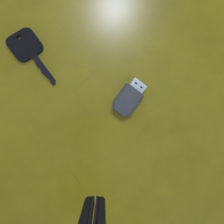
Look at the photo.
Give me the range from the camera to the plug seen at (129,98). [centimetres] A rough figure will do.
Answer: 19 cm.
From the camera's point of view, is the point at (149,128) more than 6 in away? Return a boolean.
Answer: True
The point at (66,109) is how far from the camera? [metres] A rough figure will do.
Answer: 0.19 m.
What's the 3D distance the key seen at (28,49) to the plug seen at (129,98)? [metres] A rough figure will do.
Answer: 0.10 m.
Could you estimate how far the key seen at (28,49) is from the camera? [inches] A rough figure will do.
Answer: 7 in.
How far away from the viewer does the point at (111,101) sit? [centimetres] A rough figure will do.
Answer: 19 cm.
